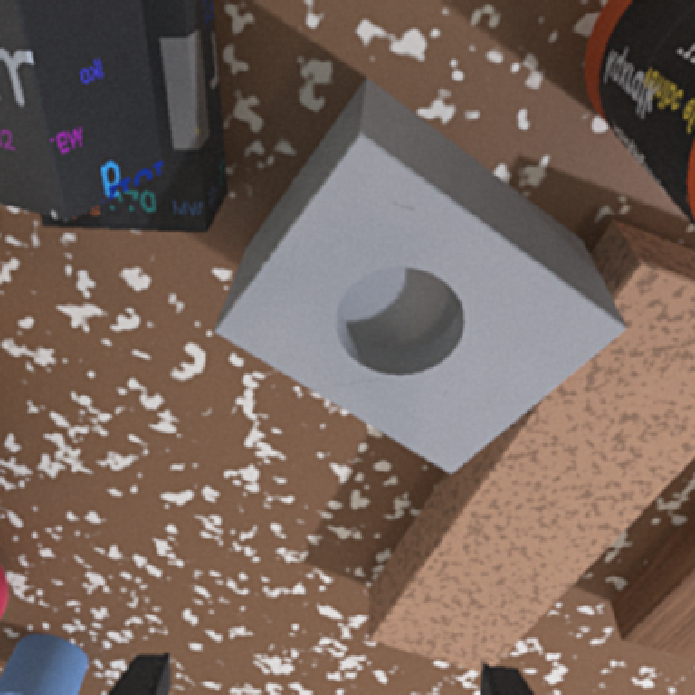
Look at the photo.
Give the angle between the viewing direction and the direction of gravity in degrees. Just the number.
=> 35
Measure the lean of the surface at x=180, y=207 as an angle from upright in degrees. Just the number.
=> 90
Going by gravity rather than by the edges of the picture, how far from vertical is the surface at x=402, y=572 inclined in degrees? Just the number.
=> 1
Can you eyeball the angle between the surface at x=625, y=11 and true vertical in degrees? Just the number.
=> 1
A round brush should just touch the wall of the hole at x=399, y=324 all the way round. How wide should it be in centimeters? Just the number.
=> 3
